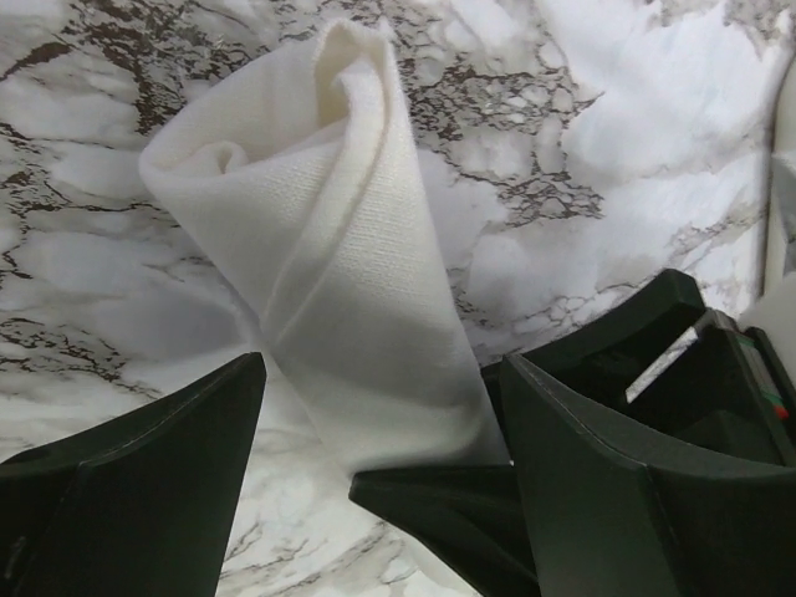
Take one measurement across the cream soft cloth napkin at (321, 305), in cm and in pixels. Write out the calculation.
True size ≈ 13.1 cm
Opposite edges: (252, 61), (367, 468)
Apparent size = √((367 - 252)² + (468 - 61)²) = 423 px
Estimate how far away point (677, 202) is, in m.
0.262
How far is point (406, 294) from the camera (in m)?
0.132
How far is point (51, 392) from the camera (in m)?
0.134
